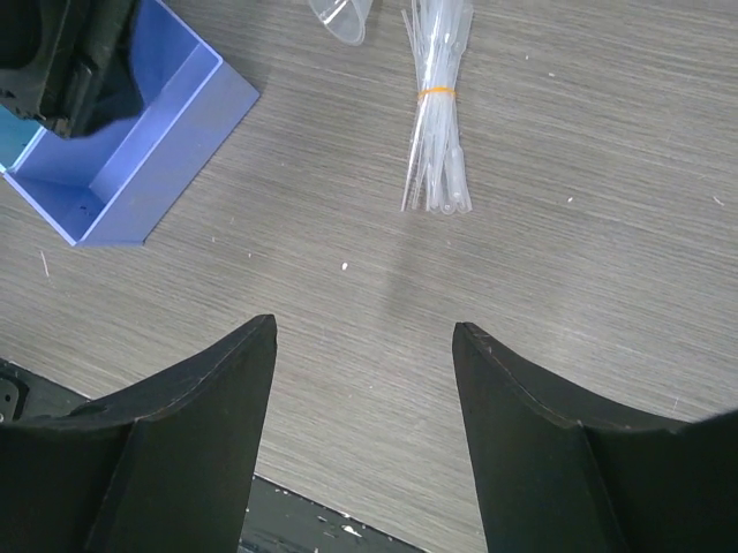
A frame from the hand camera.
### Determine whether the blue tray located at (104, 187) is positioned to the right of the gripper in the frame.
No.

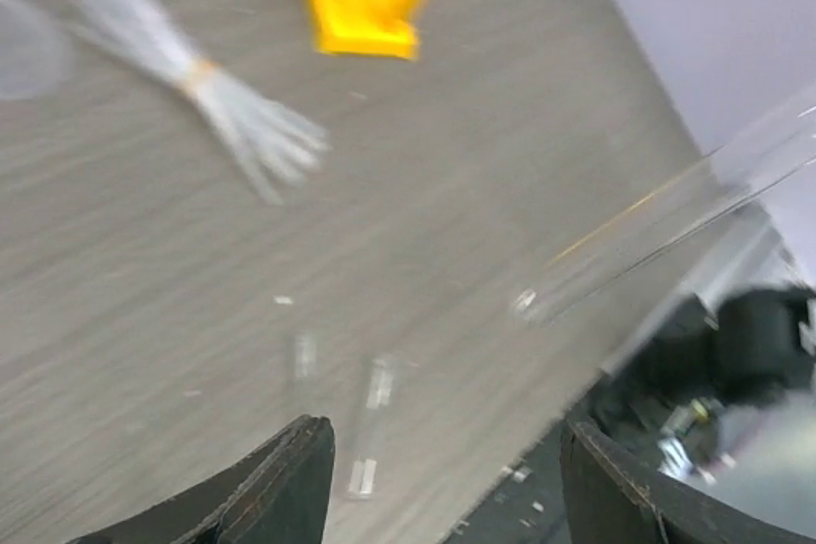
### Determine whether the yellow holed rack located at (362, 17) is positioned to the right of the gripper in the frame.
No.

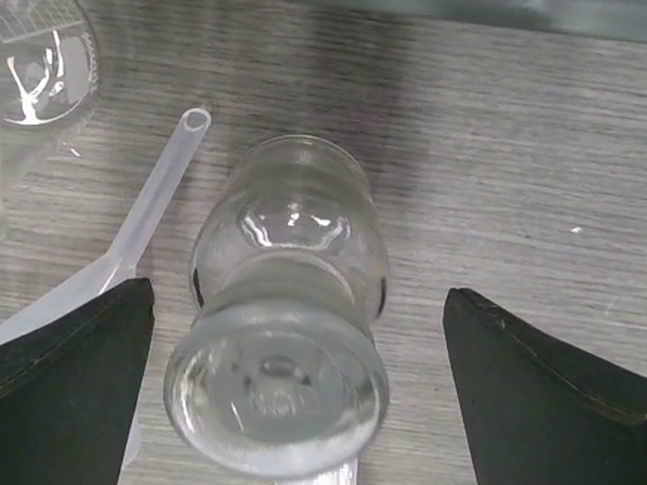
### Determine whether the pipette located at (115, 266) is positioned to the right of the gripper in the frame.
No.

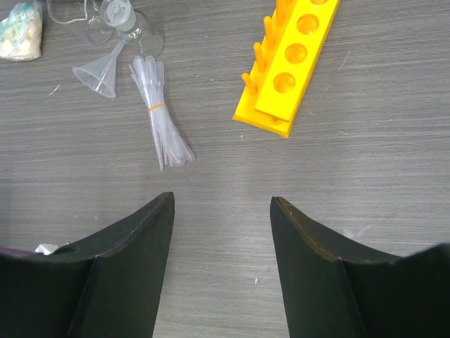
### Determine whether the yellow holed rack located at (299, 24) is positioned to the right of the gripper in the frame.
Yes.

